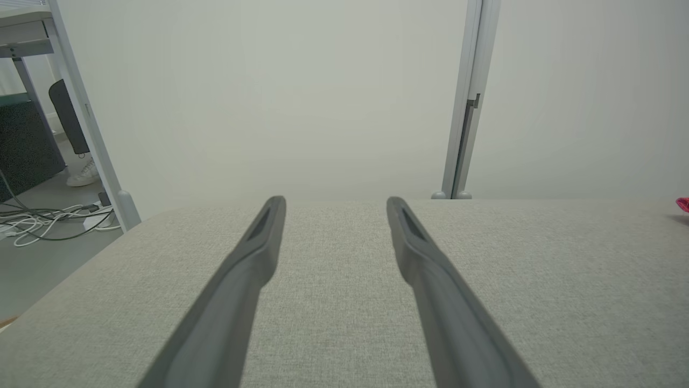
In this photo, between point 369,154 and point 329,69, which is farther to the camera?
point 369,154

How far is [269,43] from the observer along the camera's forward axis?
622 mm

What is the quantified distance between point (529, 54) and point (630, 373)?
0.640 m

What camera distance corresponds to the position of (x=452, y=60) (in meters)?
0.609

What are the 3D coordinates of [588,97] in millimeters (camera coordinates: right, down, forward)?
(595, -215, 621)

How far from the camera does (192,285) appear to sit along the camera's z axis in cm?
28.6

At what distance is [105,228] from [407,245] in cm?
164.0

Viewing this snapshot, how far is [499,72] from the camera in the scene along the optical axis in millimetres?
613

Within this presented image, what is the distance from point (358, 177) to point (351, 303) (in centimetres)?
51.7

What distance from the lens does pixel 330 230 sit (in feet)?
1.218

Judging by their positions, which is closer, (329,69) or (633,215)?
(633,215)

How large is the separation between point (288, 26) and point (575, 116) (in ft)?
2.411

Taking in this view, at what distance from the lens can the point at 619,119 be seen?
63.6 cm

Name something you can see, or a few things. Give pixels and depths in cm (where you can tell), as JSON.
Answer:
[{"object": "white shoe", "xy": [83, 175], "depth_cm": 174.9}, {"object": "garment", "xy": [683, 203]}]

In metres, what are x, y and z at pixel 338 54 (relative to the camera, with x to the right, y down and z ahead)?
(-0.015, -0.311, 0.621)

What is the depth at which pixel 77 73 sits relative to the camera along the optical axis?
69.4cm

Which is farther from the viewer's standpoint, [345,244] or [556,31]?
[556,31]

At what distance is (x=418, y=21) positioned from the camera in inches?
22.88
